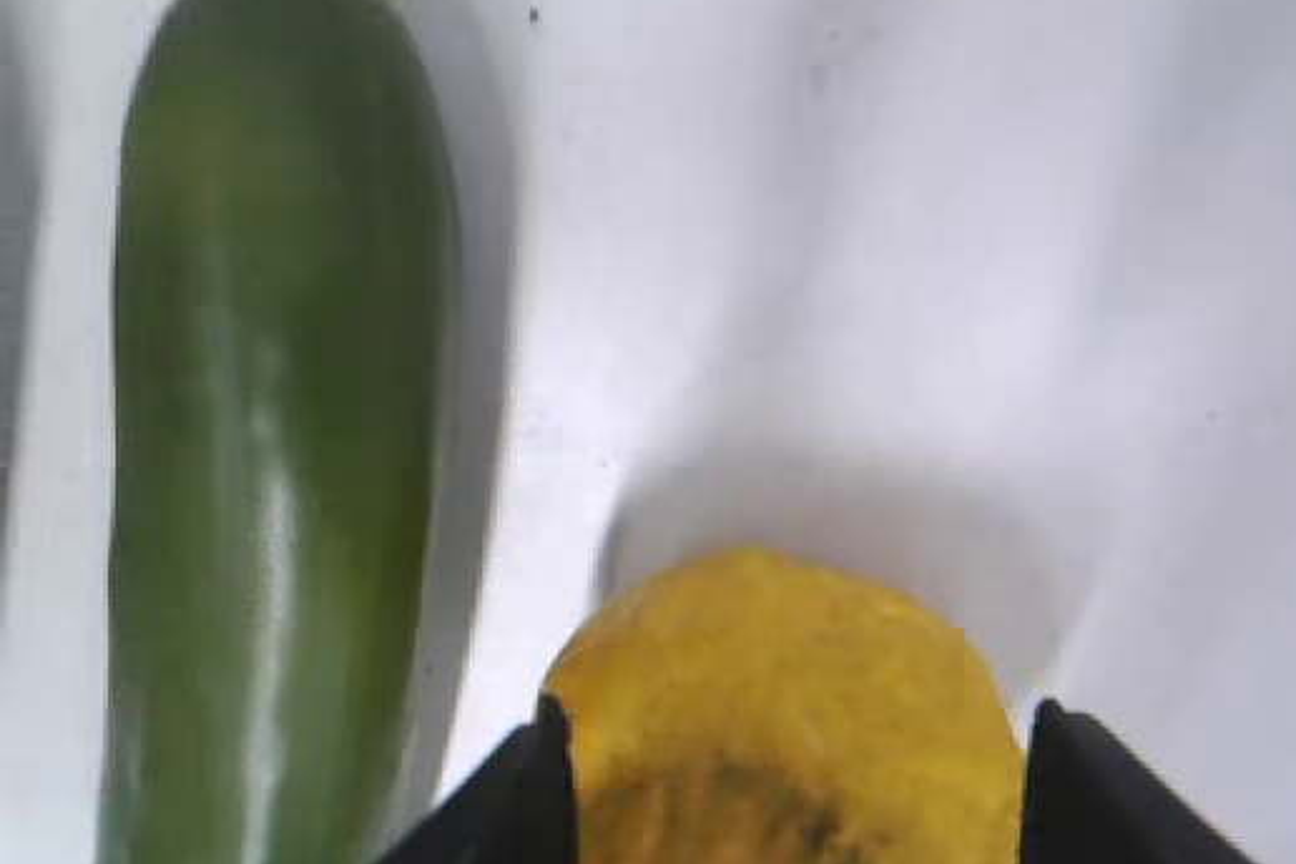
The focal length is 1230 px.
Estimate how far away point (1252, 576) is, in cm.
19.0
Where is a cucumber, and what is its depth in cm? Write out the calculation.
Position in the image: (287, 217)
Edge pixels: (113, 508), (430, 518)
Apparent span = √((430 - 113)² + (518 - 508)²) = 317 px
Actual span ≈ 3.8 cm
Distance = focal length × actual span / apparent span = 1230 × 3.8 / 317 = 14.7 cm
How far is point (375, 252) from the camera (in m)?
0.144
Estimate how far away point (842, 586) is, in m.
0.167
